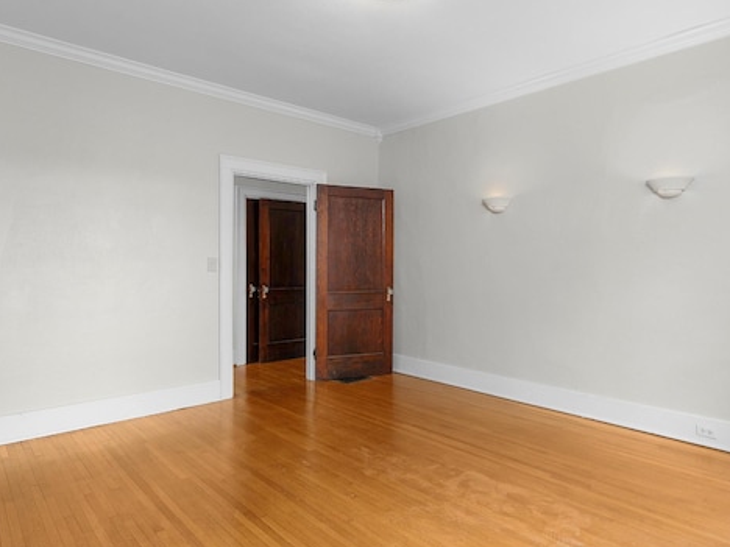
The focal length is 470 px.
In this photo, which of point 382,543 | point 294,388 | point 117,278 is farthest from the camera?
point 294,388

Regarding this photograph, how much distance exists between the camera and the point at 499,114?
4603 mm

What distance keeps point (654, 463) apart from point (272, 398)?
3310 millimetres

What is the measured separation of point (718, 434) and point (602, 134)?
2441mm

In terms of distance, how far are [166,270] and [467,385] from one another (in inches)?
123

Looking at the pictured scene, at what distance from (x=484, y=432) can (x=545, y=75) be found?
311cm

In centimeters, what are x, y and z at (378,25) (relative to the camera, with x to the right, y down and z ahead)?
(10, -173, 333)

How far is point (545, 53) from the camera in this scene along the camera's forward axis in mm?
3676

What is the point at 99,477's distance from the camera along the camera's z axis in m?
3.01

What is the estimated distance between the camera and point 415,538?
2.22m

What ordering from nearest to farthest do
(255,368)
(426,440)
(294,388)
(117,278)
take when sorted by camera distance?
(426,440), (117,278), (294,388), (255,368)

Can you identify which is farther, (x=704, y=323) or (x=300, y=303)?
(x=300, y=303)

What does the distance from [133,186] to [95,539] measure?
2.81m

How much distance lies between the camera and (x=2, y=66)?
3658 mm

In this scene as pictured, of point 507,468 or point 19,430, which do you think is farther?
point 19,430

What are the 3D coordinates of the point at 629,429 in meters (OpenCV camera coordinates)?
(2.11, 1.25, 3.60)

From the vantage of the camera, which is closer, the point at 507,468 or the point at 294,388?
the point at 507,468

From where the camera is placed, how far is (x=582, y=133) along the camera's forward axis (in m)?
3.94

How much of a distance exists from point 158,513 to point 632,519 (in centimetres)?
243

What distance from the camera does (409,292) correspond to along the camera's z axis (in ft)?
18.5

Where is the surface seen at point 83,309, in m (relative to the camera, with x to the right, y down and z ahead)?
(-2.21, 0.29, 3.97)

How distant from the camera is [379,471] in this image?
9.73 ft

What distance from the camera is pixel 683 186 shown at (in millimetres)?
3237
